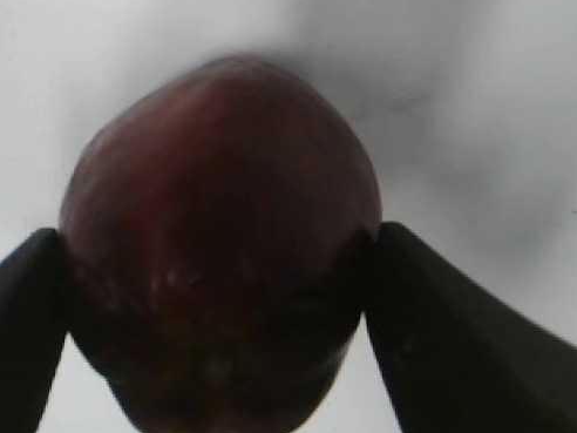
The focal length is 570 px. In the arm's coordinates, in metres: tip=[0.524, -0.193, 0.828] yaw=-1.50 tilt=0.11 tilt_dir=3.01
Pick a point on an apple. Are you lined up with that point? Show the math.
Apple: pixel (218, 187)
Spot straight below the gripper: (221, 273)
Gap right in the picture: about -0.001 m
Gap up in the picture: about 0.029 m
Picture right, in the arm's axes = (cos(yaw), sin(yaw)) = (cos(-1.50), sin(-1.50)) = (0.071, -0.997)
Picture up, in the arm's axes = (-sin(yaw), cos(yaw)) = (0.997, 0.071)
Move = gap right * picture right + gap up * picture up = -0.001 * (0.071, -0.997) + 0.029 * (0.997, 0.071) = (0.029, 0.003) m
Goal = tip + move = (0.524, -0.193) + (0.029, 0.003) = (0.553, -0.190) m
Distance to move = sqrt(0.029^2 + 0.003^2) = 0.029 m
Lined up (within 0.02 m)? 0.029 >= 0.02, so no
